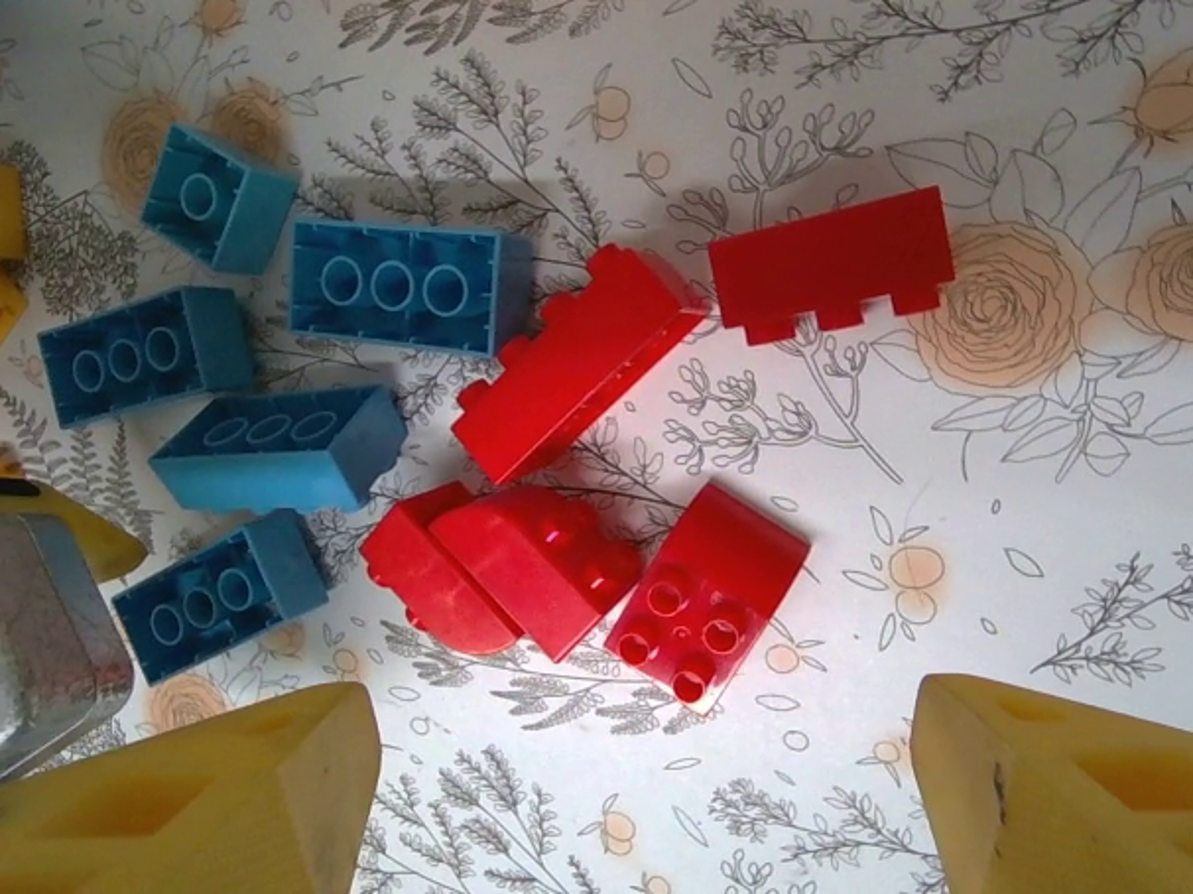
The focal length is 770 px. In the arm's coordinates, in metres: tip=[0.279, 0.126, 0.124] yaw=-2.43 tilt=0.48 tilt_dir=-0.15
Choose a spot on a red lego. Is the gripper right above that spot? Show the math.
Red lego: pixel (829, 262)
Spot straight below the gripper: (774, 531)
Error right in the picture: about 0.015 m
Error up in the picture: about 0.062 m
Picture right, in the arm's axes = (cos(yaw), sin(yaw)) = (cos(-2.43), sin(-2.43)) = (-0.757, -0.653)
Picture up, in the arm's axes = (-sin(yaw), cos(yaw)) = (0.653, -0.757)
Move = error right * picture right + error up * picture up = 0.015 * (-0.757, -0.653) + 0.062 * (0.653, -0.757) = (0.029, -0.057) m
Goal = tip + move = (0.279, 0.126) + (0.029, -0.057) = (0.308, 0.069) m
Distance to move = sqrt(0.029^2 + (-0.057)^2) = 0.064 m
Lined up (within 0.02 m)? 0.064 >= 0.02, so no
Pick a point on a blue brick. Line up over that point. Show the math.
Blue brick: pixel (164, 347)
Spot straight below the gripper: (774, 531)
Error right in the picture: about -0.182 m
Error up in the picture: about 0.049 m
Picture right, in the arm's axes = (cos(yaw), sin(yaw)) = (cos(-2.43), sin(-2.43)) = (-0.757, -0.653)
Picture up, in the arm's axes = (-sin(yaw), cos(yaw)) = (0.653, -0.757)
Move = error right * picture right + error up * picture up = -0.182 * (-0.757, -0.653) + 0.049 * (0.653, -0.757) = (0.170, 0.082) m
Goal = tip + move = (0.279, 0.126) + (0.170, 0.082) = (0.449, 0.208) m
Distance to move = sqrt(0.170^2 + 0.082^2) = 0.189 m
Lined up already (within 0.02 m)? 0.189 >= 0.02, so no
